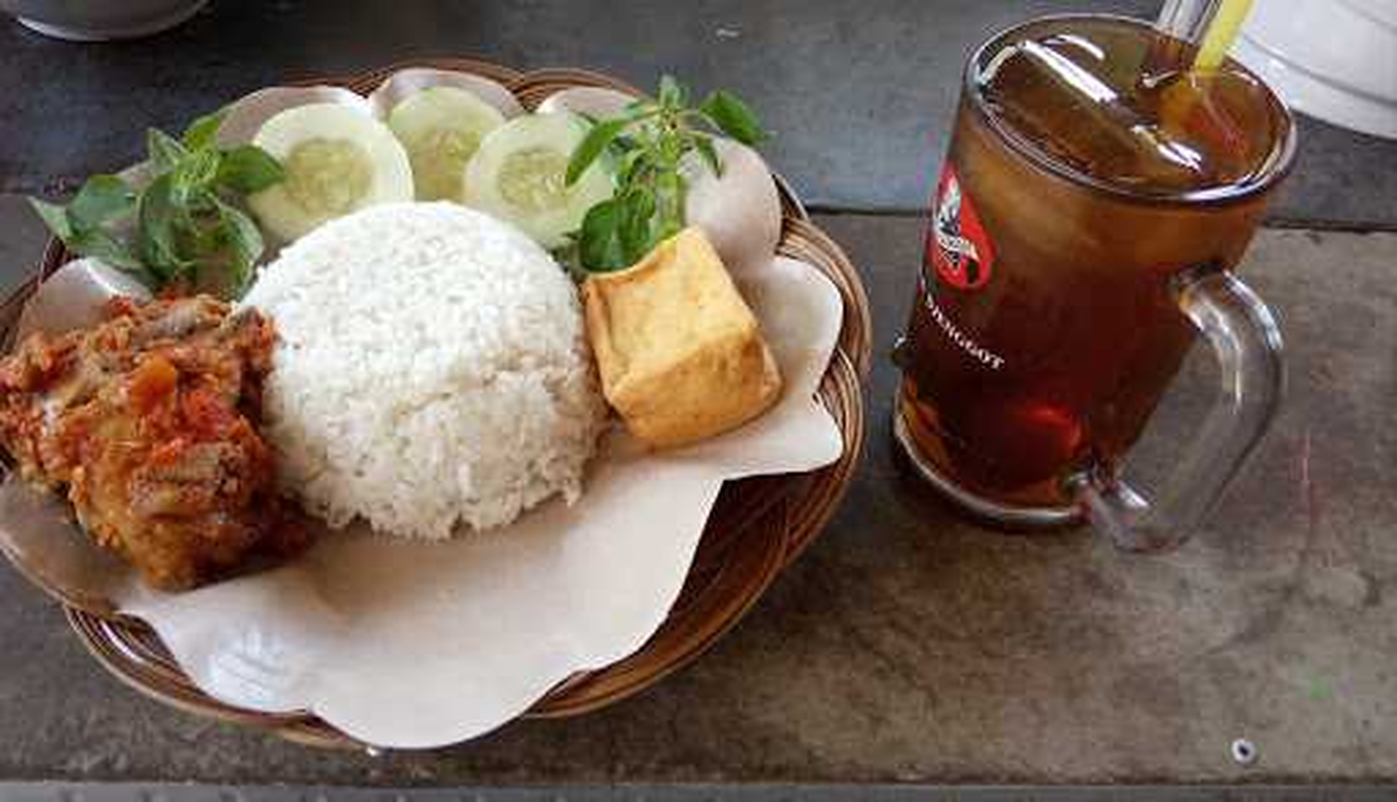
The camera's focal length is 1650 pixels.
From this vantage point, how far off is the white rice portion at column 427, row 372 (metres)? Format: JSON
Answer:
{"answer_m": 0.480}
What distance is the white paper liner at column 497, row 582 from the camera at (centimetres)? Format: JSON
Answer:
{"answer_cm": 46.3}
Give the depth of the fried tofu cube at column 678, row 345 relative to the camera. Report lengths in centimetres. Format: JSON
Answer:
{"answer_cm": 47.1}
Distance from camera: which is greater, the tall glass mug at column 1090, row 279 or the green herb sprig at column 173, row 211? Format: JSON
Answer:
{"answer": "green herb sprig"}
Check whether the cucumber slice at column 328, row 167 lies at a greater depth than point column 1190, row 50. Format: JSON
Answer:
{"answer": true}
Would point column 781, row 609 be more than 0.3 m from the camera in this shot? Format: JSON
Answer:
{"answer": true}
